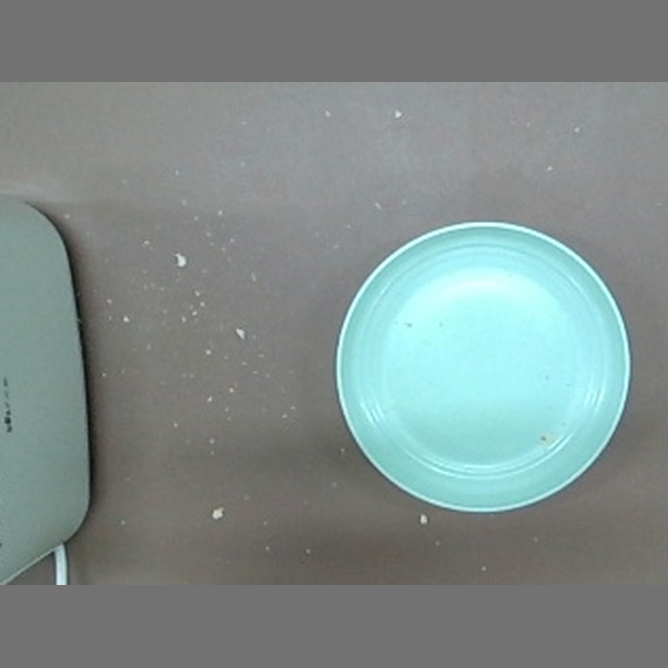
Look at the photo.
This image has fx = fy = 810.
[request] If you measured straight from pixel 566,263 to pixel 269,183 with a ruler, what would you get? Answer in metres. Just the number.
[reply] 0.210
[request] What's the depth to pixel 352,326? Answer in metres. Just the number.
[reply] 0.558
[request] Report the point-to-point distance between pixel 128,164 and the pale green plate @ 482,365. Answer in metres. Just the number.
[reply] 0.283
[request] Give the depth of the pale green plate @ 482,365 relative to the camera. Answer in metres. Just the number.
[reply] 0.562
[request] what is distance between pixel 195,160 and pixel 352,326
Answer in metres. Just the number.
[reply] 0.158
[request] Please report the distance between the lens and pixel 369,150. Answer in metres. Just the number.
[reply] 0.565
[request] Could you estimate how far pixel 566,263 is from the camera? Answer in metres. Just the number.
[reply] 0.534
